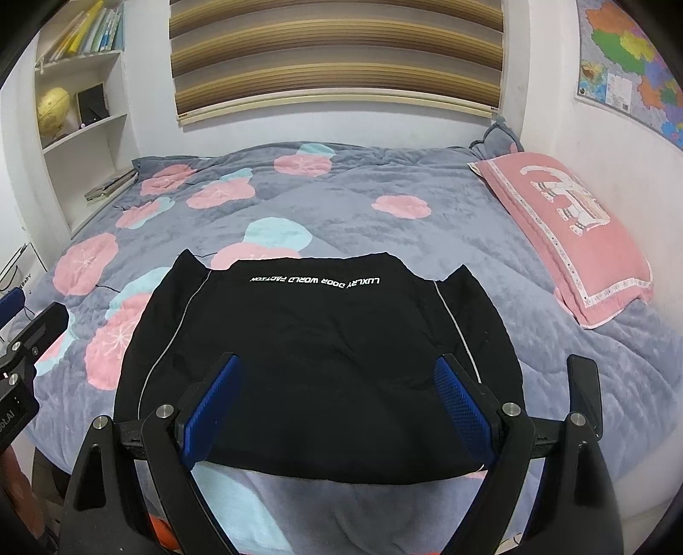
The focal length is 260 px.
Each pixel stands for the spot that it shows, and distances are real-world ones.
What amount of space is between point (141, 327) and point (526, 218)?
2.531ft

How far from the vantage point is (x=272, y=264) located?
14.56 inches

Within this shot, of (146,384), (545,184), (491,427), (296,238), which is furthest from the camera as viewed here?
(545,184)

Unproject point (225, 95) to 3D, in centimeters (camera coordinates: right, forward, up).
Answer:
(-40.9, 69.1, 67.2)

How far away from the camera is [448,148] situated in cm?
73.3

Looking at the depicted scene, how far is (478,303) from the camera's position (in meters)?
0.306

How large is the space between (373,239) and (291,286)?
0.170m

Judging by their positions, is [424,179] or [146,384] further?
[424,179]

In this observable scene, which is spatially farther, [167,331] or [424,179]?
[424,179]

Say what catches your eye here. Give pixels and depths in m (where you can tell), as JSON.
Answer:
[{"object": "grey quilt", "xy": [342, 205], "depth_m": 0.513}, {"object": "pink pillow", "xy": [568, 231]}, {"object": "black garment", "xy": [316, 359], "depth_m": 0.269}]

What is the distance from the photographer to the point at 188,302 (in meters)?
0.317

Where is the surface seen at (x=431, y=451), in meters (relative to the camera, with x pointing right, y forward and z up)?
(0.083, 0.193, -0.151)

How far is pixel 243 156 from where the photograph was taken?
0.717 metres

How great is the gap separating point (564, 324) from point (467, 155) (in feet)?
2.114

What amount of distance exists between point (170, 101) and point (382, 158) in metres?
0.844

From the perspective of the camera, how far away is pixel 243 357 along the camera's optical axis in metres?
0.268

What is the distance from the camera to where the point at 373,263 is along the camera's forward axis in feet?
1.215

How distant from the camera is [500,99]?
25.85 inches
